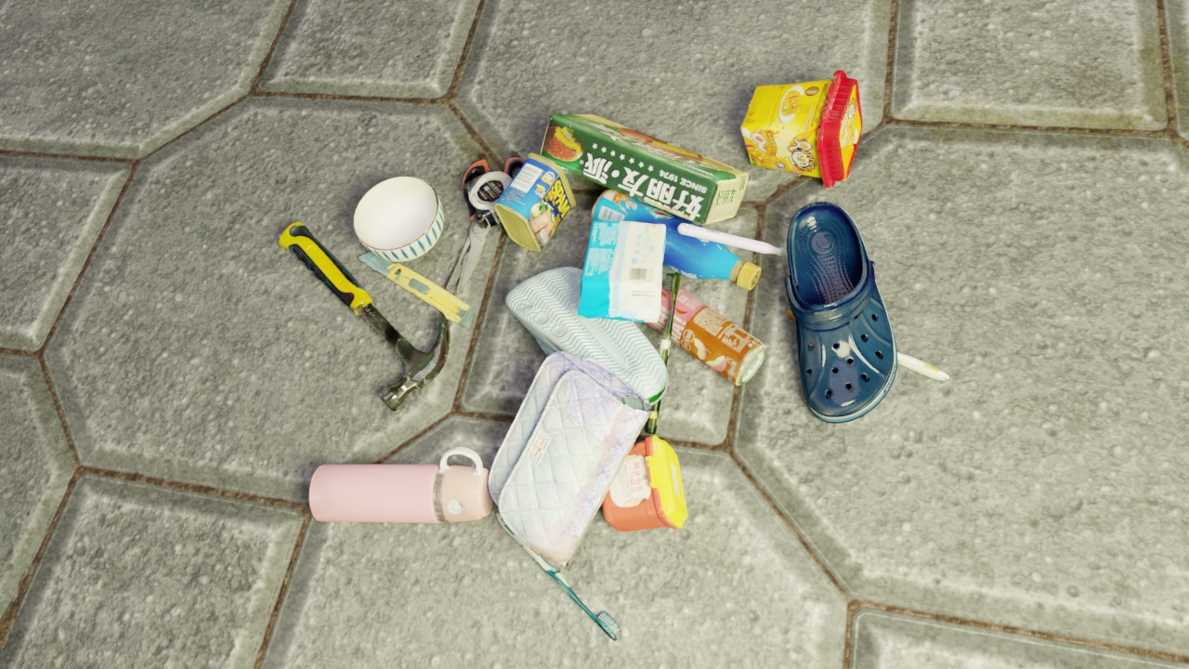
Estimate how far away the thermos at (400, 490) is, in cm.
95.3
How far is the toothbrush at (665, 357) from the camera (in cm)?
96.8
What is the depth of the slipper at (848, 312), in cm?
93.3
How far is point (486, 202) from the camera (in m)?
1.102
